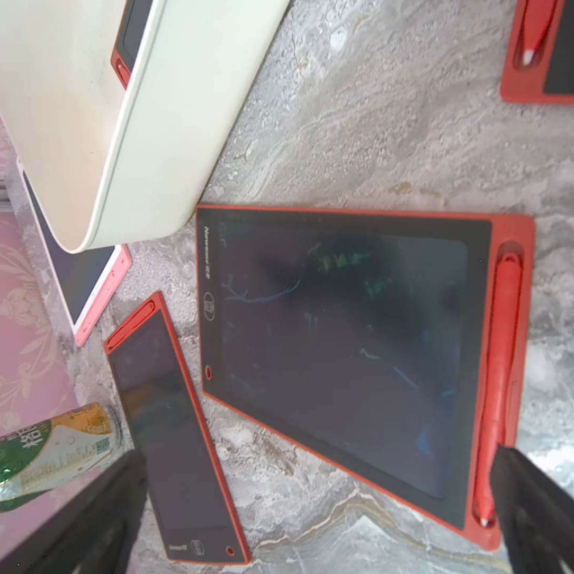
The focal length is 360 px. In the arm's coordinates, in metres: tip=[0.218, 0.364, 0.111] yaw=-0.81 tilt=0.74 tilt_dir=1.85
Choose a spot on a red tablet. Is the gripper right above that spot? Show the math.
Red tablet: pixel (190, 498)
Where the gripper would land: (447, 359)
Offset right in the picture ~ -0.221 m
Offset up in the picture ~ -0.178 m
Picture right, in the arm's axes = (cos(yaw), sin(yaw)) = (cos(-0.81), sin(-0.81)) = (0.689, -0.724)
Picture up, in the arm's axes = (-sin(yaw), cos(yaw)) = (0.724, 0.689)
Move = offset right * picture right + offset up * picture up = -0.221 * (0.689, -0.724) + (-0.178) * (0.724, 0.689) = (-0.281, 0.037) m
Goal = tip + move = (0.218, 0.364) + (-0.281, 0.037) = (-0.063, 0.401) m
Length of the move = sqrt((-0.281)**2 + 0.037**2) = 0.283 m
Lined up (within 0.02 m)? 0.283 >= 0.02, so no
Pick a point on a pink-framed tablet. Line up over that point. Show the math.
Pink-framed tablet: pixel (91, 270)
Where the gripper would land: (447, 359)
Offset right in the picture ~ -0.391 m
Offset up in the picture ~ 0.002 m
Picture right, in the arm's axes = (cos(yaw), sin(yaw)) = (cos(-0.81), sin(-0.81)) = (0.689, -0.724)
Picture up, in the arm's axes = (-sin(yaw), cos(yaw)) = (0.724, 0.689)
Move = offset right * picture right + offset up * picture up = -0.391 * (0.689, -0.724) + 0.002 * (0.724, 0.689) = (-0.268, 0.284) m
Goal = tip + move = (0.218, 0.364) + (-0.268, 0.284) = (-0.050, 0.648) m
Length of the move = sqrt((-0.268)**2 + 0.284**2) = 0.390 m
Lined up before moving (within 0.02 m)? 0.390 >= 0.02, so no
